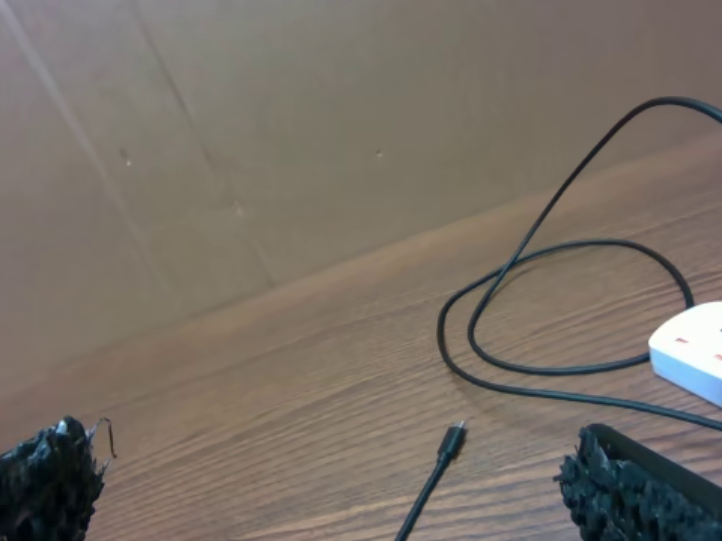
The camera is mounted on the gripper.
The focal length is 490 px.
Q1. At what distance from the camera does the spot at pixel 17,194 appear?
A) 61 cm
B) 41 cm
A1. A

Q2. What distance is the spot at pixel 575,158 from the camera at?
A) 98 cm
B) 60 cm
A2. B

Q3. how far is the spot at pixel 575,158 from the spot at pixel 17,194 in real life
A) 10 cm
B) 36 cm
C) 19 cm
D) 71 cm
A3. D

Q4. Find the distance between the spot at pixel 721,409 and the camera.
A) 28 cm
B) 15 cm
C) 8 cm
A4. A

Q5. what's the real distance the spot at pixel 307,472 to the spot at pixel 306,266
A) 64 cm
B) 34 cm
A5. B

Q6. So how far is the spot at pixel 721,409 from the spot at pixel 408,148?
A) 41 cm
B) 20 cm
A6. A

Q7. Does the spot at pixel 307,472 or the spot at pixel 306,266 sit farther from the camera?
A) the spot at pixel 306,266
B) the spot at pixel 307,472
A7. A

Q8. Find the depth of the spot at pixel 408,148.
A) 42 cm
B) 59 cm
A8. B

